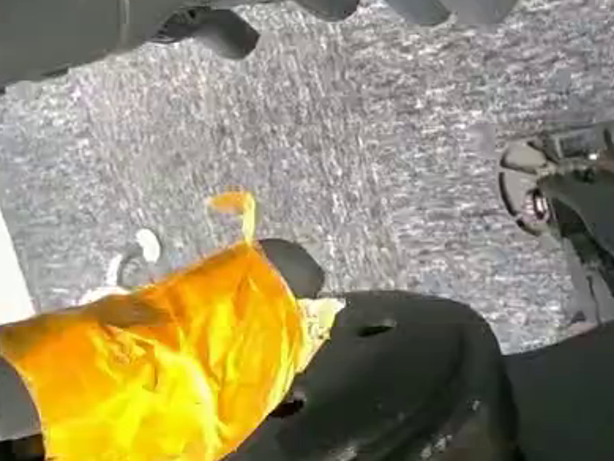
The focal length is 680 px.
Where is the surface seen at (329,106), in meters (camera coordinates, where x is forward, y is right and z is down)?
(0.558, 0.019, -0.104)

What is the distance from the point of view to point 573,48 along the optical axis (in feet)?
1.389

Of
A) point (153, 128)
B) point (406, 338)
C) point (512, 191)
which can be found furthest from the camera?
point (153, 128)

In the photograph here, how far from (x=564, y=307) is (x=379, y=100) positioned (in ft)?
0.686

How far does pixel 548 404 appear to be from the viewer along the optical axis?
0.488 ft

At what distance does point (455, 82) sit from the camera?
48.2 cm

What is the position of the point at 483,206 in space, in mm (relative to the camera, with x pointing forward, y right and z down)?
(504, 133, -19)

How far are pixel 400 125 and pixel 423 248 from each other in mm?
103

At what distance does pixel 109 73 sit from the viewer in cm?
71.1

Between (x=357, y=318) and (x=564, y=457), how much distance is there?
1.88 inches

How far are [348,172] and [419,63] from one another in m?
0.118

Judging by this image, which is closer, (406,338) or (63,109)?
(406,338)

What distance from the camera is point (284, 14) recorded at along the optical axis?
1.810 feet

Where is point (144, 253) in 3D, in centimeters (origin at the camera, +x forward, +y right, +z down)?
(78.4, -18.3, 2.5)

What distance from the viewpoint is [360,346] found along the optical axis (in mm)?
124

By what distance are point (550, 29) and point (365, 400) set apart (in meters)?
0.387

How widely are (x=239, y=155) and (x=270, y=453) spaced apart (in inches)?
21.70

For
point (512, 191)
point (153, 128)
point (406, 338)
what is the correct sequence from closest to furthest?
point (406, 338) → point (512, 191) → point (153, 128)

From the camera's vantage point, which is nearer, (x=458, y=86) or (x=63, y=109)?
(x=458, y=86)

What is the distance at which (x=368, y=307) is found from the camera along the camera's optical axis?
14.0cm

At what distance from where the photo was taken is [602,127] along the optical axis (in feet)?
1.391

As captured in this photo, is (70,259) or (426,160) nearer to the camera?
(426,160)

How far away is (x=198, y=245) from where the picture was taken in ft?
2.374
